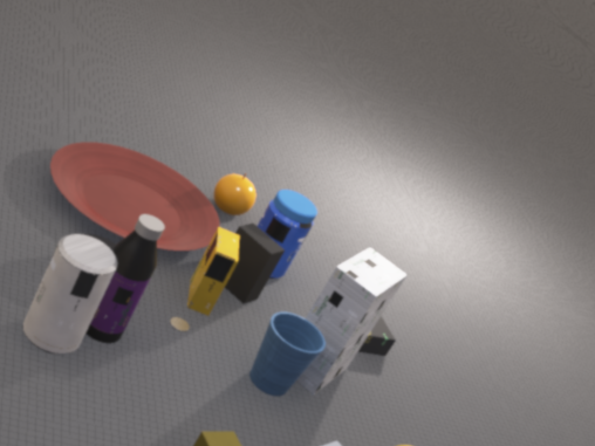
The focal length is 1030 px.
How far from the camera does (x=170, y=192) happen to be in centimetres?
153.1

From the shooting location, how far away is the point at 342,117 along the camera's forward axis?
2184mm

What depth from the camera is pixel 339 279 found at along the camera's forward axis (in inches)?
48.54

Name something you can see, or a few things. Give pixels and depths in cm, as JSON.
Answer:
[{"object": "cup", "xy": [282, 357], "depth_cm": 120.7}, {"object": "box", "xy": [253, 263], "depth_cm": 136.5}]

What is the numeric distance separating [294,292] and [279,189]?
30.9 cm

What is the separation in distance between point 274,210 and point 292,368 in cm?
29.1

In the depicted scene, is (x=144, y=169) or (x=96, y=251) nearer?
(x=96, y=251)

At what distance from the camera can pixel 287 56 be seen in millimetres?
2348

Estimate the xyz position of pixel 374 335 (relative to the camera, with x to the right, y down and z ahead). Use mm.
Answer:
(106, 155, 1416)

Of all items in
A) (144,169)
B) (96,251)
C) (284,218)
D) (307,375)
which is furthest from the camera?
(144,169)

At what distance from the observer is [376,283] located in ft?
4.07

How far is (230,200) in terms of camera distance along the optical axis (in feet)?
5.07

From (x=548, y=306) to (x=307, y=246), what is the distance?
51.9cm

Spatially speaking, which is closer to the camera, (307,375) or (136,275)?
(136,275)

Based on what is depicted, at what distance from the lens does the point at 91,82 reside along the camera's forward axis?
1.74m

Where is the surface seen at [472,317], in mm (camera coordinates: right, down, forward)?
(285, 155, 1681)

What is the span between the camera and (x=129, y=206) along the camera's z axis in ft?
4.76

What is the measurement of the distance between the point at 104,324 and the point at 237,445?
8.49 inches
